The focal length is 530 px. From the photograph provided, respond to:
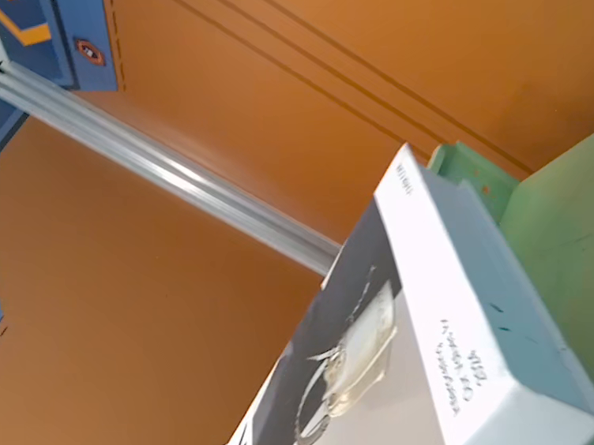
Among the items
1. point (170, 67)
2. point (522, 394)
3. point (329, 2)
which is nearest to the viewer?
point (522, 394)

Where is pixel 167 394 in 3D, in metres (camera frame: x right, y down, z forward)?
(-0.190, 0.247, 0.826)

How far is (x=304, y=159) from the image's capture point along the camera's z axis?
77.3cm

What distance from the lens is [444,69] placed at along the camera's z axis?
52.7 centimetres

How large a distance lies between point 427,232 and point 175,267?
72.7 centimetres

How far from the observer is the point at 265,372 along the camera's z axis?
0.864m

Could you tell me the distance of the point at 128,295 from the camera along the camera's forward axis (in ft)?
2.854

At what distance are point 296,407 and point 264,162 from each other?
1.862ft

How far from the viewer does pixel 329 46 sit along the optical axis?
583mm

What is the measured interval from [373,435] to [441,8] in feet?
1.291

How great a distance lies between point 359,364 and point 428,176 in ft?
0.302

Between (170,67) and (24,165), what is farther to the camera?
(24,165)

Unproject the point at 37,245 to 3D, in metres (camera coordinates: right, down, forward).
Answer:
(-0.374, 0.040, 0.872)

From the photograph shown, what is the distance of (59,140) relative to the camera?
93.8 cm

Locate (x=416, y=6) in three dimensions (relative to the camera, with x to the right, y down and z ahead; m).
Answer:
(0.110, -0.177, 0.491)

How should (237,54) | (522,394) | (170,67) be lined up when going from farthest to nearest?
(170,67) → (237,54) → (522,394)

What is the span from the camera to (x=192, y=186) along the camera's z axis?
0.932 m

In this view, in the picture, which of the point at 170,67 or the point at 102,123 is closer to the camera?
the point at 170,67

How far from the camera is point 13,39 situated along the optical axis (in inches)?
34.31

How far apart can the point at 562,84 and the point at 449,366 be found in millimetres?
399

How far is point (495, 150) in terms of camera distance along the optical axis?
0.576 meters

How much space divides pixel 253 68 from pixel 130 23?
0.158m

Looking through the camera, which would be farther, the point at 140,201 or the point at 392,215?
the point at 140,201
